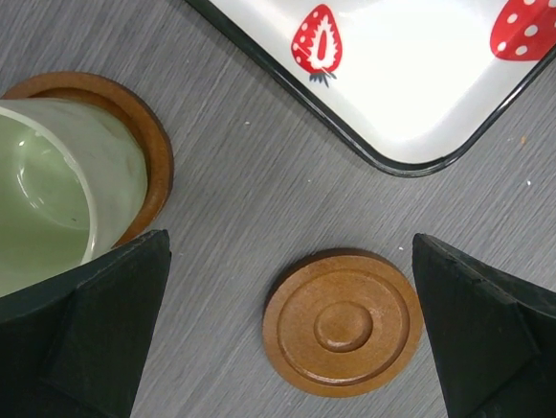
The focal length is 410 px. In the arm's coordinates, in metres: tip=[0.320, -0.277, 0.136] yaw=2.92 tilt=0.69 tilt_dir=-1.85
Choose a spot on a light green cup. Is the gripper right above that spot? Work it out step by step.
Light green cup: pixel (18, 174)
Spot straight below the gripper: (283, 184)
Offset right in the picture ≈ -0.155 m
Offset up in the picture ≈ 0.010 m
Picture right, in the arm's axes = (cos(yaw), sin(yaw)) = (cos(2.92), sin(2.92)) = (-0.976, 0.220)
Picture up, in the arm's axes = (-sin(yaw), cos(yaw)) = (-0.220, -0.976)
Move = offset right * picture right + offset up * picture up = -0.155 * (-0.976, 0.220) + 0.010 * (-0.220, -0.976) = (0.149, -0.044) m
Target = tip + move = (0.320, -0.277) + (0.149, -0.044) = (0.469, -0.321) m
Length of the move = sqrt(0.149^2 + (-0.044)^2) = 0.155 m
Lined up (within 0.02 m)? 0.155 >= 0.02, so no
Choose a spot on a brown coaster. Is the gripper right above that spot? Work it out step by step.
Brown coaster: pixel (343, 319)
Spot straight below the gripper: (283, 184)
Offset right in the picture ≈ 0.040 m
Offset up in the picture ≈ -0.094 m
Picture right, in the arm's axes = (cos(yaw), sin(yaw)) = (cos(2.92), sin(2.92)) = (-0.976, 0.220)
Picture up, in the arm's axes = (-sin(yaw), cos(yaw)) = (-0.220, -0.976)
Move = offset right * picture right + offset up * picture up = 0.040 * (-0.976, 0.220) + (-0.094) * (-0.220, -0.976) = (-0.018, 0.101) m
Target = tip + move = (0.320, -0.277) + (-0.018, 0.101) = (0.302, -0.176) m
Length of the move = sqrt((-0.018)^2 + 0.101^2) = 0.103 m
Lined up (within 0.02 m)? 0.103 >= 0.02, so no
